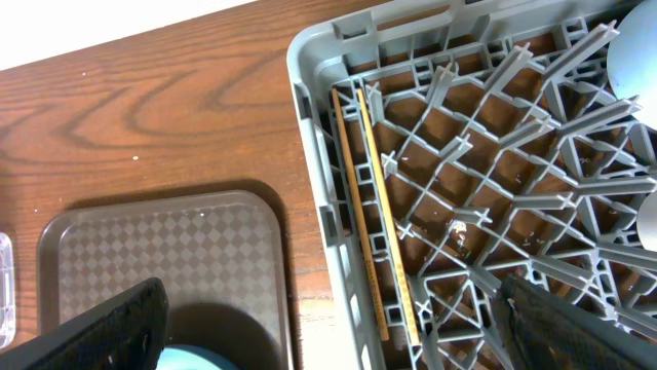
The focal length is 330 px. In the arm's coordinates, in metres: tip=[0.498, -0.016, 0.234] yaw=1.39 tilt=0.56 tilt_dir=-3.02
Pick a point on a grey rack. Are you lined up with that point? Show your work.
Grey rack: pixel (339, 41)
Where the gripper would land: (371, 246)
Error right in the picture ≈ -0.019 m
Error up in the picture ≈ 0.166 m
Picture right, in the arm's axes = (cos(yaw), sin(yaw)) = (cos(1.39), sin(1.39)) = (0.180, 0.984)
Picture up, in the arm's axes = (-sin(yaw), cos(yaw)) = (-0.984, 0.180)
Move = error right × picture right + error up × picture up = -0.019 × (0.180, 0.984) + 0.166 × (-0.984, 0.180) = (-0.167, 0.011) m
New position = tip + move = (0.498, -0.016) + (-0.167, 0.011) = (0.331, -0.005) m
Length of the move = √((-0.167)² + 0.011²) = 0.167 m
Lined up (within 0.02 m)? 0.167 ≥ 0.02, so no
